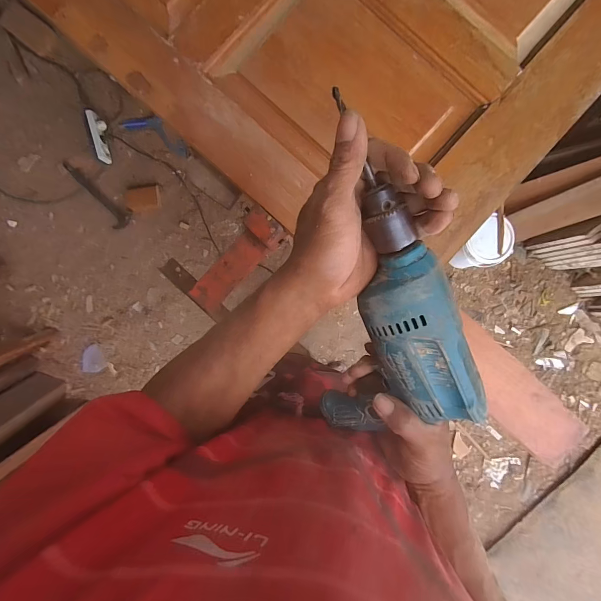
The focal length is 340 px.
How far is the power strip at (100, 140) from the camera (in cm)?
127.8
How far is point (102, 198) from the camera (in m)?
1.29
